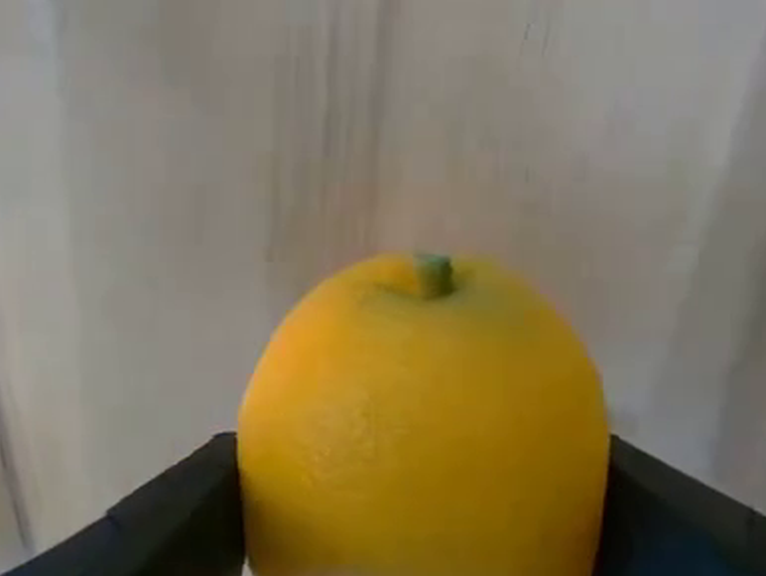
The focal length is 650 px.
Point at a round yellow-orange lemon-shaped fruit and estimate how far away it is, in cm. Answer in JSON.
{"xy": [425, 432], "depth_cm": 7.7}
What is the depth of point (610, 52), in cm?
11.2
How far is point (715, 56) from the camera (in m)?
0.110
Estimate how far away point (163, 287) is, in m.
0.144
